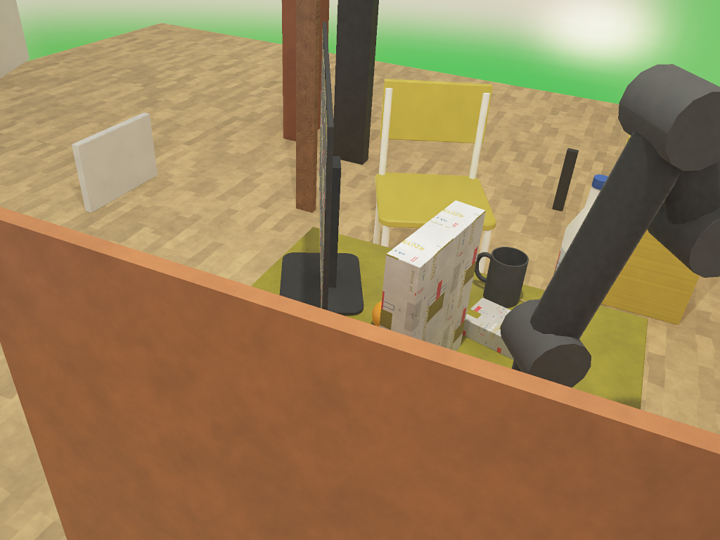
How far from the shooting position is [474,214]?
3.330 ft

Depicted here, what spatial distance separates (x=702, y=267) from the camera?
31.19 inches

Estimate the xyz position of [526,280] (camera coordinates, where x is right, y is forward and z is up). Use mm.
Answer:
(752, 2844, -49)

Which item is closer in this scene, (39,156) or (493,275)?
(493,275)

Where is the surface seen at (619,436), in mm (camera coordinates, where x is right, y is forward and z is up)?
(191, 464, -123)

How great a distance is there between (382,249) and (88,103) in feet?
12.095

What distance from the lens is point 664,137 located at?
2.263 feet

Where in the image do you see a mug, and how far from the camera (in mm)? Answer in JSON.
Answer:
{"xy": [503, 275], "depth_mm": 1259}

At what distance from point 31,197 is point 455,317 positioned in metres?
2.853

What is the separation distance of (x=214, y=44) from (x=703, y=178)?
18.904 ft

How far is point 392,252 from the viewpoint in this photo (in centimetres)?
90.2

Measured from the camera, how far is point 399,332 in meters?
0.953

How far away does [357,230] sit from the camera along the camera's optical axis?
3137 millimetres

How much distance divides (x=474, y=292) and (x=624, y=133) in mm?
3700

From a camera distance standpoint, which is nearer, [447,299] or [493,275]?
[447,299]

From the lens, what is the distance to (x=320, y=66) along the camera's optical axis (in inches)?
157.80

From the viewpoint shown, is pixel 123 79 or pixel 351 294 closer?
pixel 351 294

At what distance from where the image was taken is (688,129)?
26.96 inches
